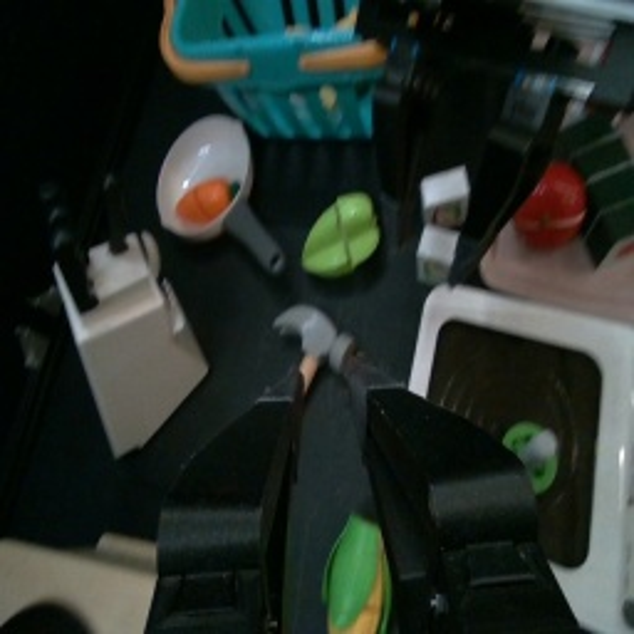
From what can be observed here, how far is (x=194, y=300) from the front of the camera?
0.42 meters

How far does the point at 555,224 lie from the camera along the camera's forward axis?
0.30 meters

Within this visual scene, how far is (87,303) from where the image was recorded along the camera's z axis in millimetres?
268

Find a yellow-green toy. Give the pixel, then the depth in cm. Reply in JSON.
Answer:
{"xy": [355, 570], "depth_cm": 26.3}

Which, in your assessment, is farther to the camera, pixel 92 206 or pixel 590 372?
pixel 92 206

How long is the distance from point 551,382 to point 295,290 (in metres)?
0.23

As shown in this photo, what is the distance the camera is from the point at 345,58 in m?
0.30

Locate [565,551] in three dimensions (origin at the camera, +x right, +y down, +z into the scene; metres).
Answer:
(0.158, 0.111, 0.246)

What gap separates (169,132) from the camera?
0.51 meters

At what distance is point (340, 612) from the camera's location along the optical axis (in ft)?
0.84

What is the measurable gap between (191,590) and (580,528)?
26.9 centimetres

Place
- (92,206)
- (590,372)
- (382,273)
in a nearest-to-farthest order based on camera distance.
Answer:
(590,372), (382,273), (92,206)

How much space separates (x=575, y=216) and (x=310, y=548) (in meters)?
0.29

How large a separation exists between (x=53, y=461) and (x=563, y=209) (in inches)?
20.79

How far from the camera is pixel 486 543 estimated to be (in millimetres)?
71

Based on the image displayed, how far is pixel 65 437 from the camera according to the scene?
42.6cm

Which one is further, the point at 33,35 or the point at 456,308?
the point at 33,35

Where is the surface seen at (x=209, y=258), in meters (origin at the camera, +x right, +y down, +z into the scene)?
(-0.122, -0.052, 0.433)
